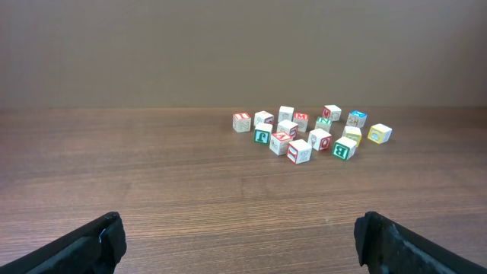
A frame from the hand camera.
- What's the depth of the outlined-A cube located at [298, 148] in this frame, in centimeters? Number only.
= 42.2
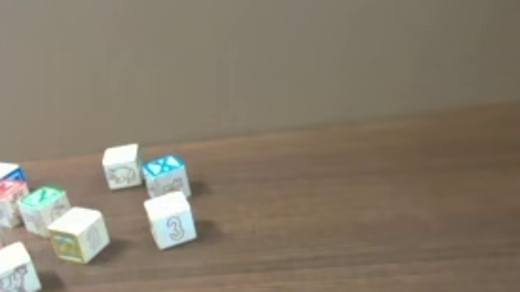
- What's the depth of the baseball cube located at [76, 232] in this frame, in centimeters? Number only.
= 45.9
